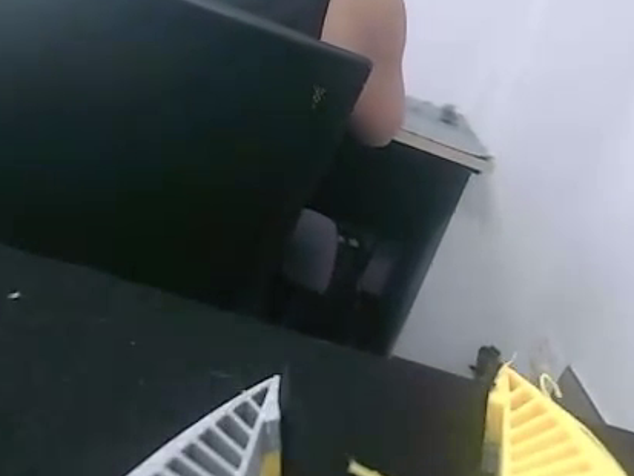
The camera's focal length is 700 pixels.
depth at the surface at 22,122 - 0.705 m
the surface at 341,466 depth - 0.373 m
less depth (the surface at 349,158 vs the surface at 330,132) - the surface at 330,132
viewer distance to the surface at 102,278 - 0.481 m
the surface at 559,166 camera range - 1.563 m
